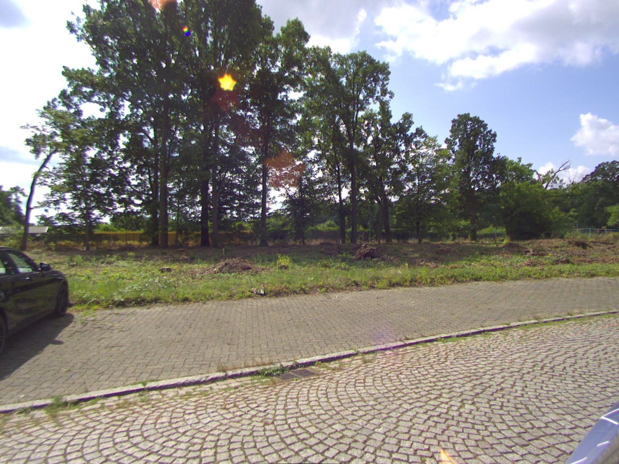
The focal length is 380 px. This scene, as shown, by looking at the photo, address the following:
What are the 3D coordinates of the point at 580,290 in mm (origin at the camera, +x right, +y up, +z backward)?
(7515, -1554, -10786)

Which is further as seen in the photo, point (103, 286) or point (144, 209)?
point (144, 209)

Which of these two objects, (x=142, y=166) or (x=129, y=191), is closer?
(x=129, y=191)

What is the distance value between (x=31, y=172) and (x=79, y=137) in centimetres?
512

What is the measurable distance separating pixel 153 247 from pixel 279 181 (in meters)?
14.6

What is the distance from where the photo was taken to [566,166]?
76594 mm

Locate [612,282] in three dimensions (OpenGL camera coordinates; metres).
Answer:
(9.64, -1.54, -12.38)

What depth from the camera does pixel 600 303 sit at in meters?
9.08

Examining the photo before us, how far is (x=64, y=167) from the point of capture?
35.3m

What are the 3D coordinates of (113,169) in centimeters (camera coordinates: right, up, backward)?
(-2110, 650, -4100)

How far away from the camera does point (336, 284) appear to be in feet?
36.6

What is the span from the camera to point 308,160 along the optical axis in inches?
1841

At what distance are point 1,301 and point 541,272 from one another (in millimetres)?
15406

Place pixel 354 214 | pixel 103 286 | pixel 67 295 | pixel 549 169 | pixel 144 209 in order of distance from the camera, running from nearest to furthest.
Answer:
pixel 67 295 < pixel 103 286 < pixel 144 209 < pixel 354 214 < pixel 549 169

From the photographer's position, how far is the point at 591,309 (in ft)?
27.6

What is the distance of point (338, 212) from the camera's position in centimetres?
5055

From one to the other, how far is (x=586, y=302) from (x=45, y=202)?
38.5 meters

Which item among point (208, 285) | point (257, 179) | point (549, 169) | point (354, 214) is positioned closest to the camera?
point (208, 285)

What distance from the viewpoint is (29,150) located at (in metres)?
39.6

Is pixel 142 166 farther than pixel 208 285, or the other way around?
pixel 142 166

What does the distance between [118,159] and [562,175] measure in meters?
81.2

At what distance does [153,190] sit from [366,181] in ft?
98.3

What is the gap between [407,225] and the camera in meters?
54.7
